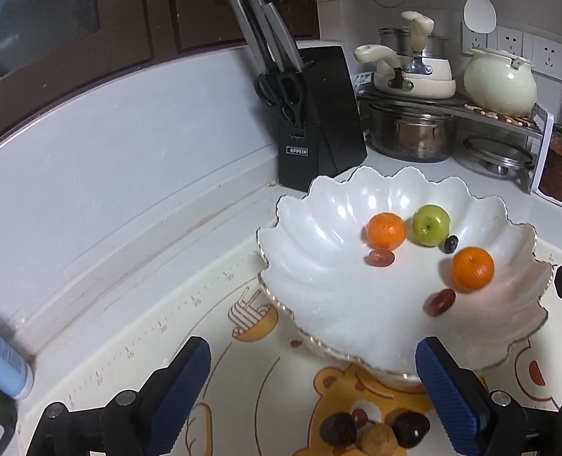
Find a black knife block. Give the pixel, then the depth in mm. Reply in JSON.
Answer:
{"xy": [316, 123], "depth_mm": 401}

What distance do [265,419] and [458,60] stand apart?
76.6 cm

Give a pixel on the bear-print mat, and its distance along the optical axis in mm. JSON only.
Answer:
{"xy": [204, 318], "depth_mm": 284}

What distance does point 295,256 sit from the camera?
29.6cm

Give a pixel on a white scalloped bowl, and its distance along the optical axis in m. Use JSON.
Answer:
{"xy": [316, 272], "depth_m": 0.297}

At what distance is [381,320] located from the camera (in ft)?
0.79

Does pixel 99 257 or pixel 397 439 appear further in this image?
pixel 99 257

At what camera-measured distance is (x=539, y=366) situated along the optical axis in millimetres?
160

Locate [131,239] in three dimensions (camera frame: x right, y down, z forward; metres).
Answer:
(-0.208, 0.011, 0.359)

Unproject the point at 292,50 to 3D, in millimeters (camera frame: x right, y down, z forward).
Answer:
(8, -231, 319)

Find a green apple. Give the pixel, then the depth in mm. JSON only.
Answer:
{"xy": [431, 225], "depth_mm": 288}

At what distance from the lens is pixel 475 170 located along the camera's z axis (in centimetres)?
48.8

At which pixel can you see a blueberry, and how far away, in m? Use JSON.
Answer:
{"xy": [452, 244], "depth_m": 0.282}

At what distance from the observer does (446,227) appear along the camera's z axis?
0.28m

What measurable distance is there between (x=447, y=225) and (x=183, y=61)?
40.2 cm

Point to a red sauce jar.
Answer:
(561, 162)

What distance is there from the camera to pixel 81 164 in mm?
288

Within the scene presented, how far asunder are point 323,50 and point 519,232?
36.5 cm

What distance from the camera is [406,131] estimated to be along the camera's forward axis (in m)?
0.50

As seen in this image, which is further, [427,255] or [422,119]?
[422,119]

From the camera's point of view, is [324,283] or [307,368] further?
[324,283]

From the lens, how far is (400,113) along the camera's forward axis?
1.611 ft

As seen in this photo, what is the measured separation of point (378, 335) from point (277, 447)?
0.13 metres
